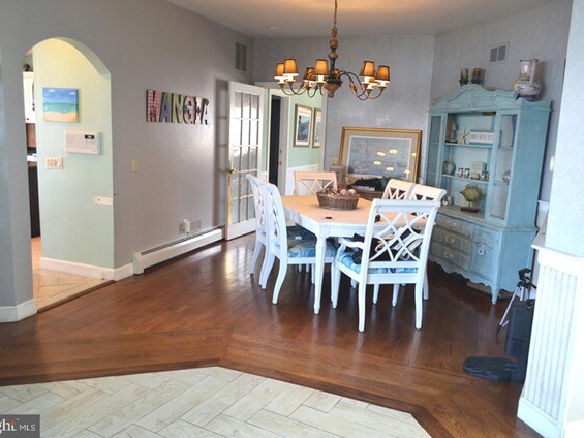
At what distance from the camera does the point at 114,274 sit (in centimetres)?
448

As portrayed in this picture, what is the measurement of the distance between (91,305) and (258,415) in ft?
6.48

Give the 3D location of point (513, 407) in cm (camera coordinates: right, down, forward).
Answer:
(119, 101, 264)

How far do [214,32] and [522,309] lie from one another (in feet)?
14.8

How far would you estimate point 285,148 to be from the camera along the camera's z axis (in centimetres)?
797

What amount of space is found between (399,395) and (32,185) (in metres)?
5.09

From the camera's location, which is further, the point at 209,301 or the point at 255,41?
the point at 255,41

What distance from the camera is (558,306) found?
2264mm

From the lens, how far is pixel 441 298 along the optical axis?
4421mm

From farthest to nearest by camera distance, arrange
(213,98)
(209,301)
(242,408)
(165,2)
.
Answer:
(213,98)
(165,2)
(209,301)
(242,408)

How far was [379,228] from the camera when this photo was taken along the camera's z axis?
143 inches

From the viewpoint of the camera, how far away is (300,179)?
5.41 m

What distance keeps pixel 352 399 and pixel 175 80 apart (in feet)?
12.2

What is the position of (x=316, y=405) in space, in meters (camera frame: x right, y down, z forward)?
(0.13, 0.99, 2.62)

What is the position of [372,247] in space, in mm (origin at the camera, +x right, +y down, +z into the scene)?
(658, 232, 4021)

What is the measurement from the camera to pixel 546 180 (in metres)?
4.32

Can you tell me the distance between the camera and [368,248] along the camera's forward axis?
3.49 m

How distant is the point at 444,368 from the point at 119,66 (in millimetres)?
3541

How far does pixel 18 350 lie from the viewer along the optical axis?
3052mm

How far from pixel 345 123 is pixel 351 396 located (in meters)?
4.36

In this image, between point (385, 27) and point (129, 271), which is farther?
point (385, 27)

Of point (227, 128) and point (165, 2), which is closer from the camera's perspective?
point (165, 2)

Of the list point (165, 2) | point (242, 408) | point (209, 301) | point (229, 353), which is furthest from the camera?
point (165, 2)
